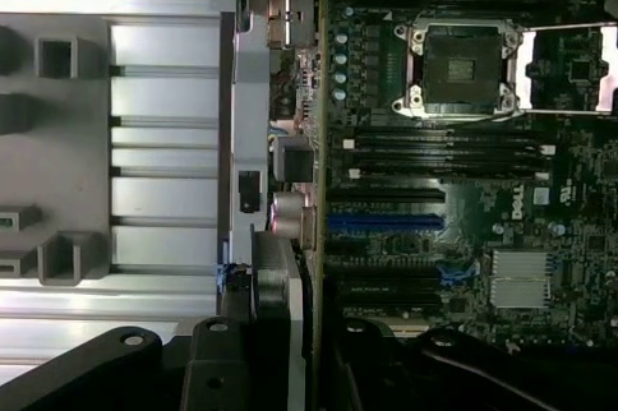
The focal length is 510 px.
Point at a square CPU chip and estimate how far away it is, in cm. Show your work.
Pixel: (462, 55)
Endpoints: (424, 67), (501, 68)
Span in the image = sqrt((501 - 424)**2 + (68 - 67)**2) = 77 px
Real span ~ 5.7 cm
Distance from the camera = focal length * real span / span in the image = 510 * 5.7 / 77 = 37.8 cm
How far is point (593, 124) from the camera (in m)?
0.377
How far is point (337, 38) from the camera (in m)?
0.365
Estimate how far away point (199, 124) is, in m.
0.394
